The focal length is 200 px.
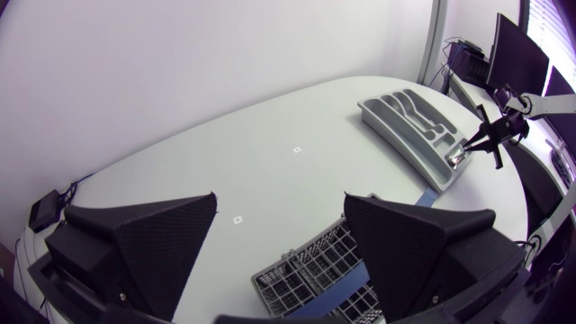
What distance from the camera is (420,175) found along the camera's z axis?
17.03 inches

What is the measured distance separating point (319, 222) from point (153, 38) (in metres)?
0.606

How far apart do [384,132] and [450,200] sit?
0.266 meters

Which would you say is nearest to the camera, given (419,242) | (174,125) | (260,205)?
(419,242)

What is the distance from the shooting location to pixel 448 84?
3.378 ft

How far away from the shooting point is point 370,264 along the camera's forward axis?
74 mm

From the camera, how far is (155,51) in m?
0.438

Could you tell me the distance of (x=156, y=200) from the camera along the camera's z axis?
0.436m

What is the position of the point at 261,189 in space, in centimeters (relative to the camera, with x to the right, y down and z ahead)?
(-4.1, 9.6, 45.0)

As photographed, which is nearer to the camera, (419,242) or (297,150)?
(419,242)

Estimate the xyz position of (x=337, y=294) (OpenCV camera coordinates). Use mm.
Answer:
(44, 113, 121)

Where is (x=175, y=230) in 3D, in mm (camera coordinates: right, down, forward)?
(-39, 32, 66)

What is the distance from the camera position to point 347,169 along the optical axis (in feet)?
1.543

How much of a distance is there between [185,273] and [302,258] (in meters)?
0.215

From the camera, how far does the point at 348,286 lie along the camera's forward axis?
0.406 ft

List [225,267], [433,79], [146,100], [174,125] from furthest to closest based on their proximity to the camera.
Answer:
[433,79], [174,125], [146,100], [225,267]

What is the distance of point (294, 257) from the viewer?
0.234m

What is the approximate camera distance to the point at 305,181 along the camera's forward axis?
17.98 inches

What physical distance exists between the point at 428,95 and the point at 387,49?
33.7 cm

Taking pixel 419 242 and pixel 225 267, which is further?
pixel 225 267

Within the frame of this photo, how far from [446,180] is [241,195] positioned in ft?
1.719

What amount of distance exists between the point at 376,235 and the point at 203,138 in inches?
23.09
